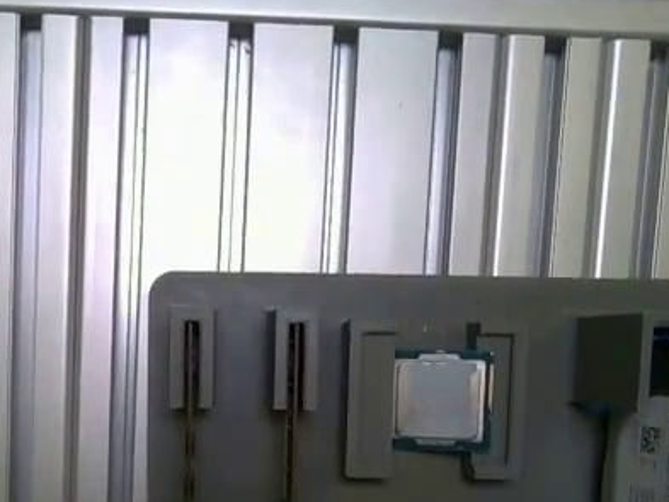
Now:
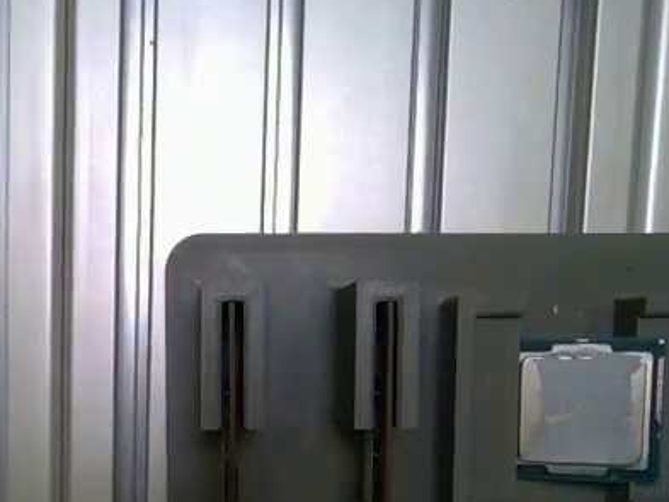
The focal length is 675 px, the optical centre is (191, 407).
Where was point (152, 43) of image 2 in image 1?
[142, 130]
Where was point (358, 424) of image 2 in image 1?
[276, 405]
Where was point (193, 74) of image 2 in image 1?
[170, 156]
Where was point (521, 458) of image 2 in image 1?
[398, 434]
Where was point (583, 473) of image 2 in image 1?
[439, 445]
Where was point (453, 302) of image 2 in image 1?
[348, 323]
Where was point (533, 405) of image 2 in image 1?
[404, 396]
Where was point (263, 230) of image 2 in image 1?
[218, 269]
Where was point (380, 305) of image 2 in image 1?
[292, 325]
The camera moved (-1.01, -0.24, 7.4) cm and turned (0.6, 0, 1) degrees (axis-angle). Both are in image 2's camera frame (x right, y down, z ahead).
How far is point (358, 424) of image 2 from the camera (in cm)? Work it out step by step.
In image 1: (276, 405)
Lens distortion: small
Corrected for the turn = (276, 405) rotated by (-0.6, 0, -1) degrees = (276, 411)
Parallax in x = 276 − 358 = -82 px
Pixels from centre = 276 − 191 = 85 px
Depth = (focal length × move right − pixels from centre × move ahead) ÷ parallax = (675 × (-1.01) − 85 × 7.4) ÷ (-82) = (-681.75 − 629) ÷ (-82) = -1310.75 ÷ (-82) = 16.0 cm
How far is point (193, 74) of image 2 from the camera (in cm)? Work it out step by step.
In image 1: (170, 156)
Lens distortion: small
Corrected for the turn = (170, 156) rotated by (-0.6, 0, -1) degrees = (166, 164)
Parallax in y = 164 − 74 = 90 px
Pixels from centre = 164 − 407 = -243 px
Depth = (focal length × move down − pixels from centre × move ahead) ÷ parallax = (675 × (-0.24) − (-243) × 7.4) ÷ 90 = (-162 − (-1798.2)) ÷ 90 = 1636.2 ÷ 90 = 18.2 cm
